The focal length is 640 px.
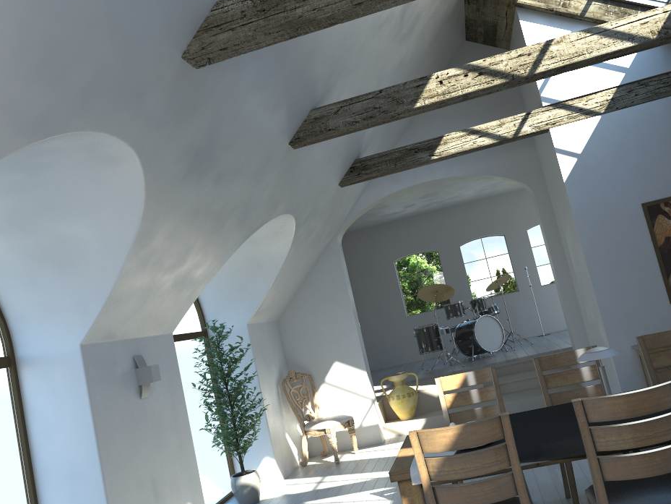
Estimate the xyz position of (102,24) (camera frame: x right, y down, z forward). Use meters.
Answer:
(-1.00, -0.98, 2.76)

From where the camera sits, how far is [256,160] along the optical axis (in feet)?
16.2

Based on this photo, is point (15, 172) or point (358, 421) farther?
point (358, 421)

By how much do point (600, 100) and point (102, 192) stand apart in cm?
519

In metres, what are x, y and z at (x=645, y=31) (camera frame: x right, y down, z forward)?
(2.32, -1.65, 4.74)

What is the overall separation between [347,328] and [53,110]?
594cm

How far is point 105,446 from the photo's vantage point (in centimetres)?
430

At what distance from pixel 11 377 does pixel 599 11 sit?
251 inches

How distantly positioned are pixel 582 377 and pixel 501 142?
3091 millimetres

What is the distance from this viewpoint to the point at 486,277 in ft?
43.1

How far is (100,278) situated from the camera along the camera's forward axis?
4.21 meters

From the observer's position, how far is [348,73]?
5.49 metres

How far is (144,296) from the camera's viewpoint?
4.67 m

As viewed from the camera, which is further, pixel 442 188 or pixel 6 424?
pixel 442 188

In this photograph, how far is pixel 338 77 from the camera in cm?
535

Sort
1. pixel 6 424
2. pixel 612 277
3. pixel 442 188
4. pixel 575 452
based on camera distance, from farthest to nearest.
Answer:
pixel 442 188 → pixel 612 277 → pixel 6 424 → pixel 575 452

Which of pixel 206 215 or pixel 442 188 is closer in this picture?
pixel 206 215

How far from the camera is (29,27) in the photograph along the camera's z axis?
2.45 metres

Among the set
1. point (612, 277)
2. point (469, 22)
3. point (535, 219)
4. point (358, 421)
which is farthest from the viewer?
point (535, 219)

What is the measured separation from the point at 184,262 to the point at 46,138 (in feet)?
6.99

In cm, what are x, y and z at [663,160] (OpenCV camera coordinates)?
(335, -93, 648)

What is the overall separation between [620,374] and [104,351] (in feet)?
16.1

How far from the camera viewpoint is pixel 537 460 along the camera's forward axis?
10.6 ft
